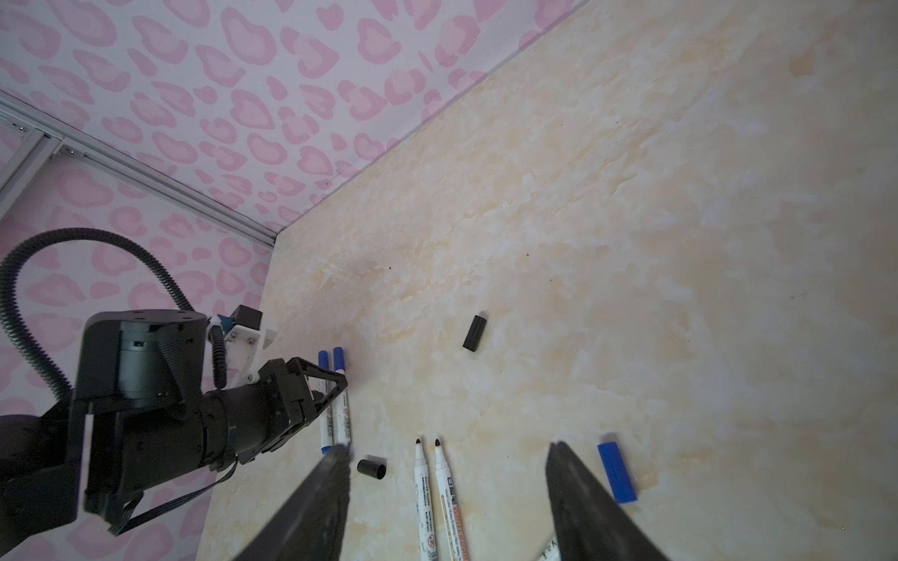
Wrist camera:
Operator: Counting objects from the left edge of the photo, would the black cap at (372,468) be counted before the blue pen cap at (609,450)?
Robot: yes
Operator: Which way does the blue pen cap at (609,450) travel if it's shoved inward, toward the photo's middle, left or right?
Robot: left
Operator: If you set aside whichever of the blue pen cap at (609,450) and the black cap at (372,468) is farther from the camera, is the black cap at (372,468) what remains?
Robot: no
